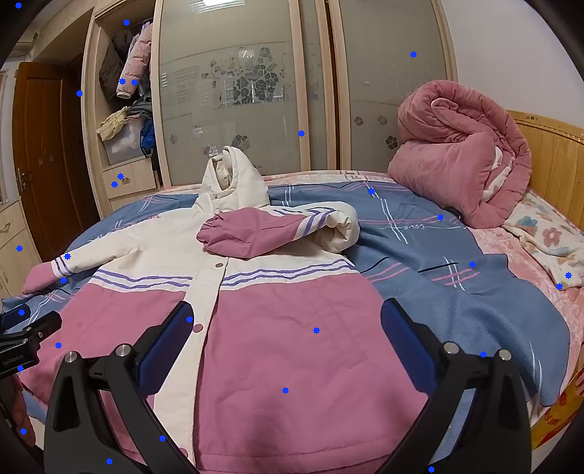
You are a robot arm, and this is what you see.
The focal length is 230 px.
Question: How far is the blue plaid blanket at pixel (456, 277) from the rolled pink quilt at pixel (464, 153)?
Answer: 508 mm

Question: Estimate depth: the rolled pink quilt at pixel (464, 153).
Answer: 539 mm

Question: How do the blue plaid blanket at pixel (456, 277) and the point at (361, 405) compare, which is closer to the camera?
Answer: the point at (361, 405)

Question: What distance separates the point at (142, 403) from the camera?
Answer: 41 mm

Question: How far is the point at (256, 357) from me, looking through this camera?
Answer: 216 mm

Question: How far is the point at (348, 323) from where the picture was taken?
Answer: 249 mm

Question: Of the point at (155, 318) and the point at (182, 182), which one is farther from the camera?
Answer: the point at (182, 182)

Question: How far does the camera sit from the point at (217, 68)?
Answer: 868 mm

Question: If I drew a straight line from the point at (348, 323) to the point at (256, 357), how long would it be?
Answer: 114 mm

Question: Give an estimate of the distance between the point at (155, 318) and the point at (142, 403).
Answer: 280 mm

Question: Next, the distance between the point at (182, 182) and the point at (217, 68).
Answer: 664 mm

